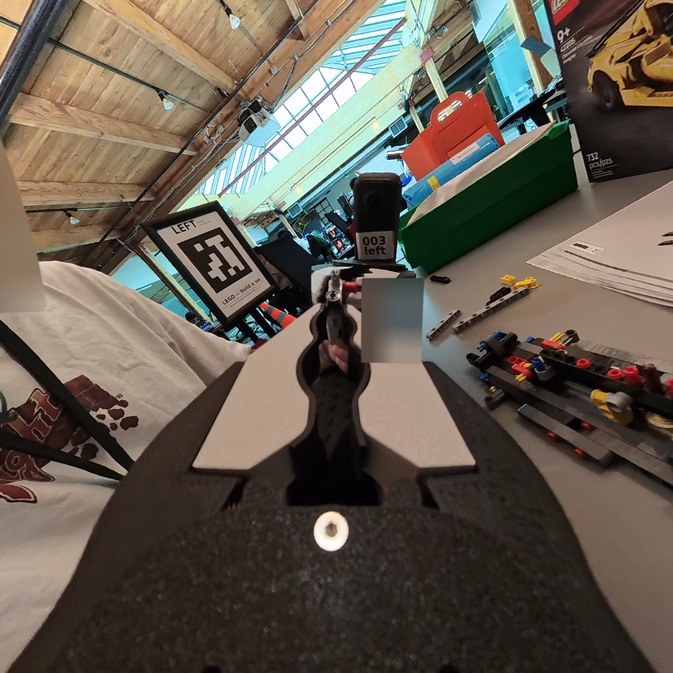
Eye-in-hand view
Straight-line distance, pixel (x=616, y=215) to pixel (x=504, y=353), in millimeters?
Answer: 262 mm
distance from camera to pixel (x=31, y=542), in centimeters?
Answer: 19 cm
